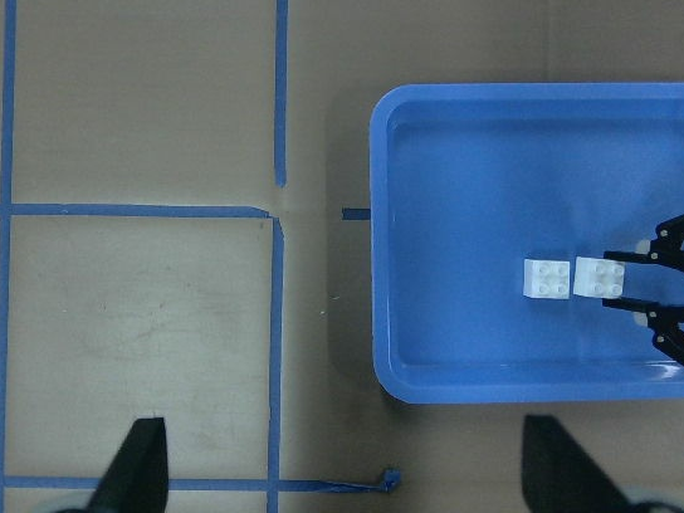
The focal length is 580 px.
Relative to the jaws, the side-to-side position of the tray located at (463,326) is 12.9 cm to the right.
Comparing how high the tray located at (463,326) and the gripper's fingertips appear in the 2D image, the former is higher.
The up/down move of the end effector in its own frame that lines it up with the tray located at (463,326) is 8.0 cm down.
